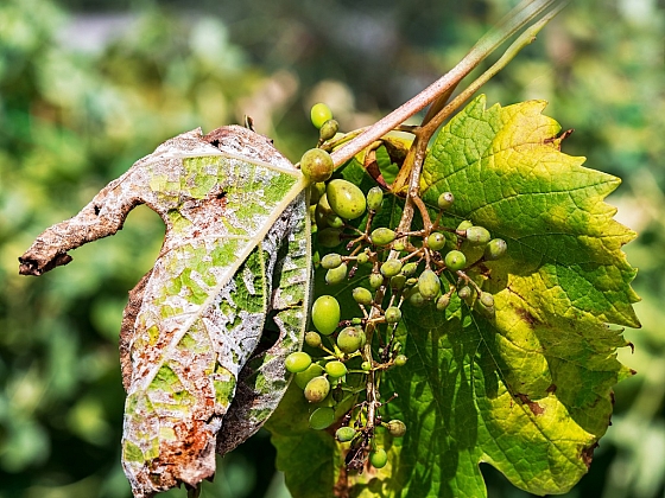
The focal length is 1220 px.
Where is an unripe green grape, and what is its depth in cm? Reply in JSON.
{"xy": [346, 198], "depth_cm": 38.3}
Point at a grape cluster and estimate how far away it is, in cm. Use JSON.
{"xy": [375, 297], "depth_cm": 38.5}
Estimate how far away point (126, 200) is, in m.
0.37
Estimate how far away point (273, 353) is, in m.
0.38
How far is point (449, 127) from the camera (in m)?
0.40
